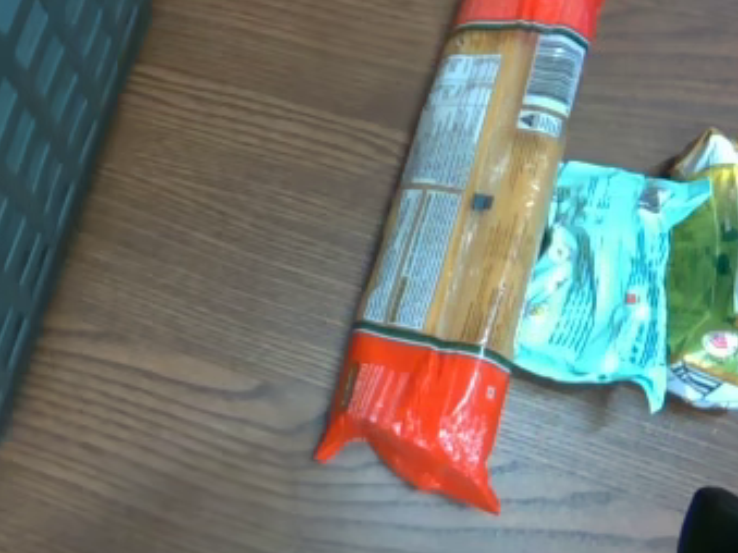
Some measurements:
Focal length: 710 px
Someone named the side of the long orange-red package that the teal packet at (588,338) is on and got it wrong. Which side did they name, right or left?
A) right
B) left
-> B)
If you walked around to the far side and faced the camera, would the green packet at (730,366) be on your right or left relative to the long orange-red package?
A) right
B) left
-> B)
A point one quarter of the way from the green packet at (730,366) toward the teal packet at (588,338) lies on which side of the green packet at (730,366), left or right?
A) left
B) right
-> A)
